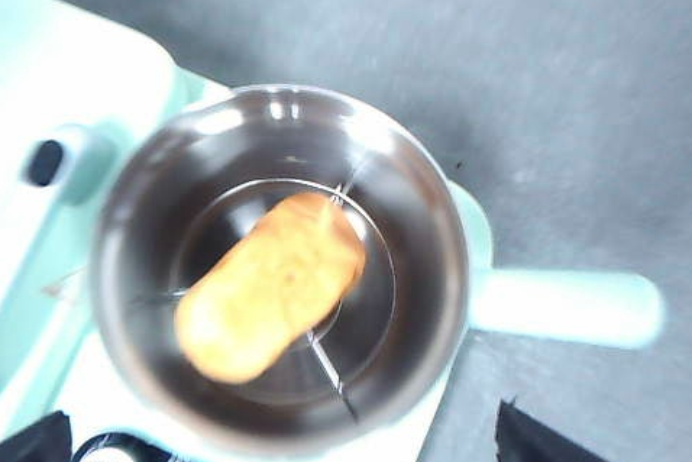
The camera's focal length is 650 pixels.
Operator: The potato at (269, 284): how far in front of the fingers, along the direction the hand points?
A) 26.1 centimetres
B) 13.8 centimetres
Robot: B
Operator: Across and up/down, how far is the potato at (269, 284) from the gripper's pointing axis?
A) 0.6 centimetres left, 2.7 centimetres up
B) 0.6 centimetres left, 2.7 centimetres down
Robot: B
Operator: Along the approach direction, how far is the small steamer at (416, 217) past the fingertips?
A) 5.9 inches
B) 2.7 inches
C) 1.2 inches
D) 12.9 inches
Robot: A
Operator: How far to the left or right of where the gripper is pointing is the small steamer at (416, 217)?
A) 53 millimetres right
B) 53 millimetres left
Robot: A
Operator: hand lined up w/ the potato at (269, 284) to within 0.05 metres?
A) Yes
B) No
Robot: A
